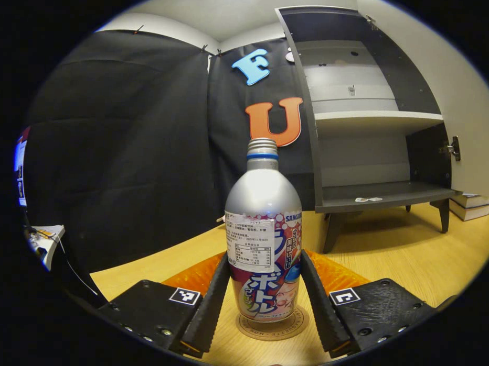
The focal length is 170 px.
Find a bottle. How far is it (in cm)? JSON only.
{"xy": [263, 198], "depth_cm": 10.5}
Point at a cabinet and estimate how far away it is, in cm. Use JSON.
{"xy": [382, 193], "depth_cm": 32.5}
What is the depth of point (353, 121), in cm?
29.4
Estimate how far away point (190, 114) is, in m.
0.770
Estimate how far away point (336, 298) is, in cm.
6.0
